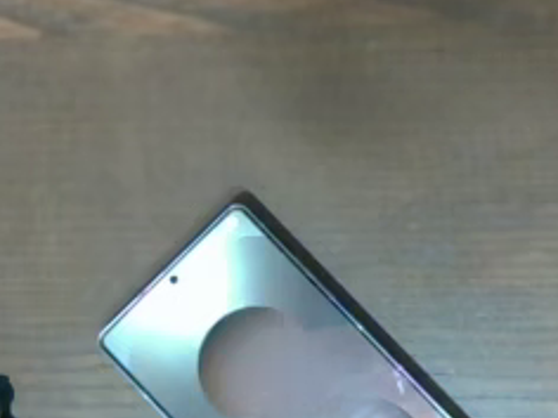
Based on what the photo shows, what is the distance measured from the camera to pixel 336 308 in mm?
298

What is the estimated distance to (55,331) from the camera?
31.8 centimetres

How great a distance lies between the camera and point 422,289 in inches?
11.86

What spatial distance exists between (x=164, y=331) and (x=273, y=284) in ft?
0.149

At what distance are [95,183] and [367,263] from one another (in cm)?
11.3

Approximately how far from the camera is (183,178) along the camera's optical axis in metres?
0.315

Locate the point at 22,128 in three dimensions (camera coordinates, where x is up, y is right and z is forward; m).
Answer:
(0.033, -0.101, 0.323)

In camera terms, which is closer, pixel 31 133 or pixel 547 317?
pixel 547 317

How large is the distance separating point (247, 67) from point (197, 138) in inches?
1.37

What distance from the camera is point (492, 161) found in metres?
0.300

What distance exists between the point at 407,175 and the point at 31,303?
157mm

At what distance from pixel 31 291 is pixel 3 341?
22 mm

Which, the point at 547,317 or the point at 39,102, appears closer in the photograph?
the point at 547,317

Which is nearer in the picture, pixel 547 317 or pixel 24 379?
pixel 547 317

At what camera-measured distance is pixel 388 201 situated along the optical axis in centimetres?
30.4

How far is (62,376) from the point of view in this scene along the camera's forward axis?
0.317 meters

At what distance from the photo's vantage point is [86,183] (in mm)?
319

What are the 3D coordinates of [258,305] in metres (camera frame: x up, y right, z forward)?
(-0.037, -0.007, 0.303)

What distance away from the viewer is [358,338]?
301 mm

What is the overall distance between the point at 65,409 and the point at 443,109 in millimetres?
190

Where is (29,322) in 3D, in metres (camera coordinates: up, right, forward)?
(-0.044, -0.096, 0.319)
